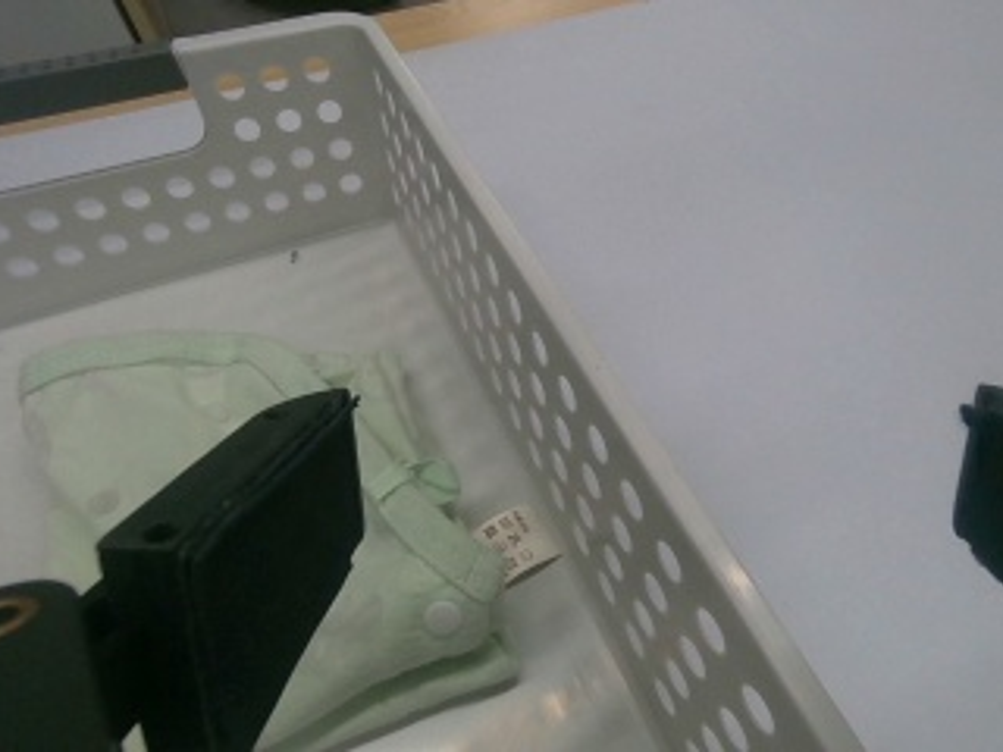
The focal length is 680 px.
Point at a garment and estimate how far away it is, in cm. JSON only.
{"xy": [136, 399], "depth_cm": 20.4}
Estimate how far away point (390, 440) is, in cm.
20.4
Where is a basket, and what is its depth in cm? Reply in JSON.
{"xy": [318, 233], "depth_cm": 28.1}
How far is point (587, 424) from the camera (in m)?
0.153
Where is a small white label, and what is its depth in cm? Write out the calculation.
Pixel: (512, 531)
Endpoints: (502, 515), (535, 572)
Span in pixels = sqrt((535 - 502)^2 + (572 - 515)^2) = 66 px
Physical span: about 2.0 cm
Depth = focal length * physical span / span in pixels = 680 * 2.0 / 66 = 20.6 cm
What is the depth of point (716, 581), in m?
0.118
